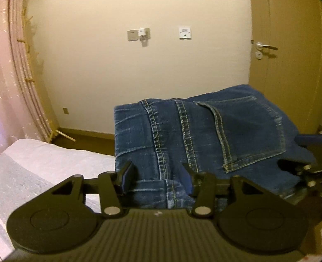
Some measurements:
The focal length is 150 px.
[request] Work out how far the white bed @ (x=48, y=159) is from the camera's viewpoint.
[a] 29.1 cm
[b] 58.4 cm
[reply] [b] 58.4 cm
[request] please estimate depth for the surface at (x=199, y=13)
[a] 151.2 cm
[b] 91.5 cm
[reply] [b] 91.5 cm
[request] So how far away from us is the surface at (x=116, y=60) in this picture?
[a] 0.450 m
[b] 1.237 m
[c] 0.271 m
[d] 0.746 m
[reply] [b] 1.237 m
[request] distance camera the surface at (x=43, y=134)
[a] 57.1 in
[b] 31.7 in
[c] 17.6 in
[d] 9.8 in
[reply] [a] 57.1 in
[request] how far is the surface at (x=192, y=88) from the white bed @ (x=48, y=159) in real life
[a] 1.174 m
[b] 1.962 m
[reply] [a] 1.174 m
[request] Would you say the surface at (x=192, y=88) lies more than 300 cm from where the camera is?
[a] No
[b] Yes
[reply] [a] No
